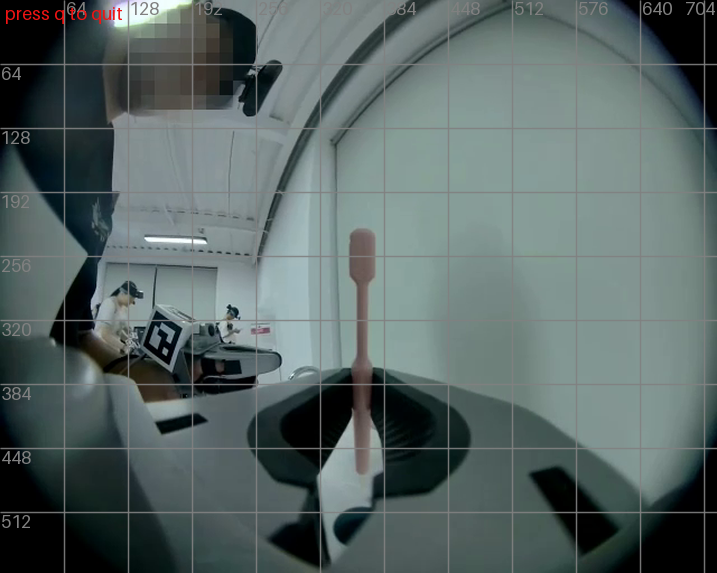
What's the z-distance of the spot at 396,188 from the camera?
That's 61.6 cm.
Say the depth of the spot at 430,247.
Looks like 49.0 cm.
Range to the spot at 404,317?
Depth: 55.2 cm.
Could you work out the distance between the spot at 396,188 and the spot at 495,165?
It's about 37.2 cm.
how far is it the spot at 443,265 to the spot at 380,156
Estimated: 63.6 cm.
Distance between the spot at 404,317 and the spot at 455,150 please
They're about 57.7 cm apart.
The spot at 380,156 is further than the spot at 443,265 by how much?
Depth difference is 24.7 cm.
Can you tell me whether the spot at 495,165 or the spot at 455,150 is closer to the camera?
The spot at 495,165, it seems.
